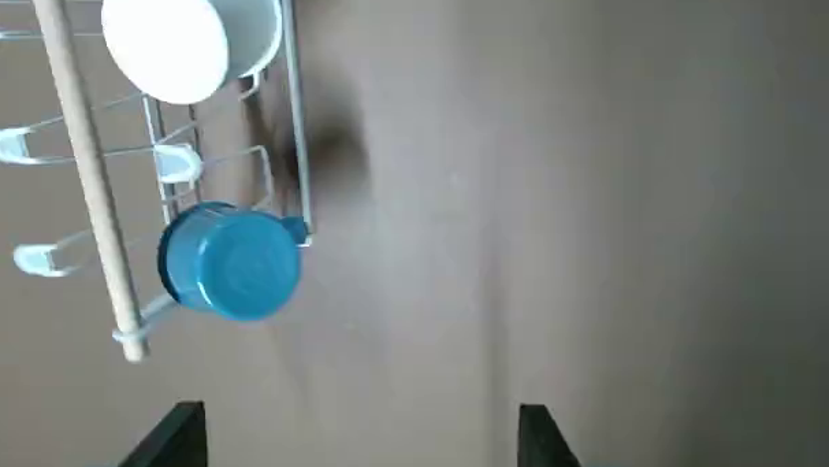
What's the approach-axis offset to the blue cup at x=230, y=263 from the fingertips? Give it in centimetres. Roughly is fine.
14 cm
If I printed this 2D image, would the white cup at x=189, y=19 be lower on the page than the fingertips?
no
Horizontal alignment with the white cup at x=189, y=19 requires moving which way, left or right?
left
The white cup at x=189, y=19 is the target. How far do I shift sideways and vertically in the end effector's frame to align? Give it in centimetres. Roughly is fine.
left: 9 cm, up: 14 cm
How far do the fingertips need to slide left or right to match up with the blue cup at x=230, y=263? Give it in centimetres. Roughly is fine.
left: 9 cm
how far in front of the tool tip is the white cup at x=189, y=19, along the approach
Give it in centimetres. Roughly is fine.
11 cm
